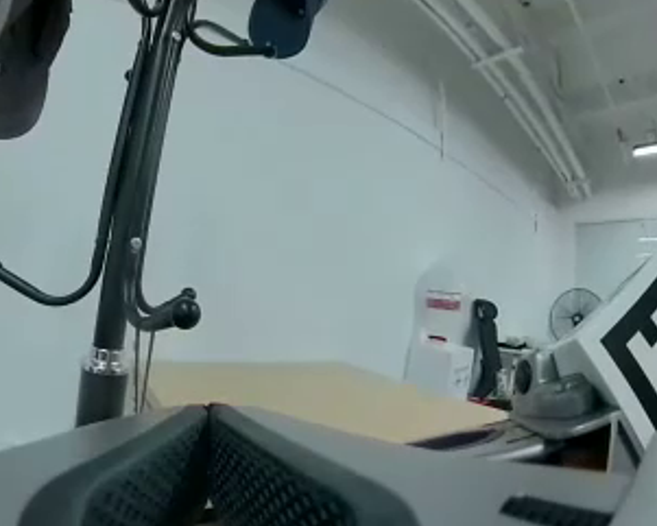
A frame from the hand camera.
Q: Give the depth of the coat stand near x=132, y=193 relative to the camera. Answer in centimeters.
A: 28.1
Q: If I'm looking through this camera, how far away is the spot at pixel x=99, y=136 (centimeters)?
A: 90.6
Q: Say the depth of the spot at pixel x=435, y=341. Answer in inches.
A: 80.9
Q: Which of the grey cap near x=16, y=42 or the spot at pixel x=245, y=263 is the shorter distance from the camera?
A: grey cap near x=16, y=42
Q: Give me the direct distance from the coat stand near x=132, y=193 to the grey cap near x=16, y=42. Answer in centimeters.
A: 29.9
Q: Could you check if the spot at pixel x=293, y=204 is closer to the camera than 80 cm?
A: no
